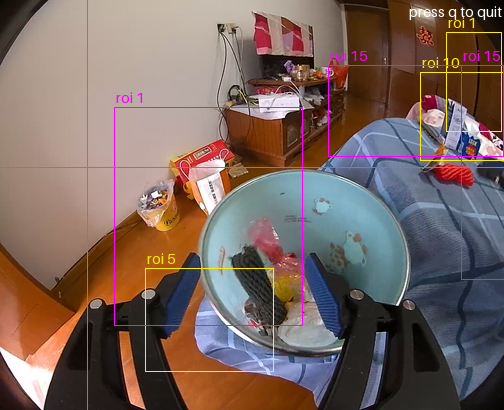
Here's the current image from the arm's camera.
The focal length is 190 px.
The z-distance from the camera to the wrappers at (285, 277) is 0.271 m.
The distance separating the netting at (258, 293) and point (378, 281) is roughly 0.150 m.
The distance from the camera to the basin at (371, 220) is 0.215 m.
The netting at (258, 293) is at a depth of 0.232 m.
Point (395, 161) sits 0.241 m from the camera.
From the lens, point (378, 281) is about 0.184 m away.
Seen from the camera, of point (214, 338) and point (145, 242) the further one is point (145, 242).
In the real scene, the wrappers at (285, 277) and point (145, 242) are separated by 0.947 m, point to point.
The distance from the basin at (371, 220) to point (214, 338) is 0.335 m.
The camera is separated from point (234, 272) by 0.242 m.
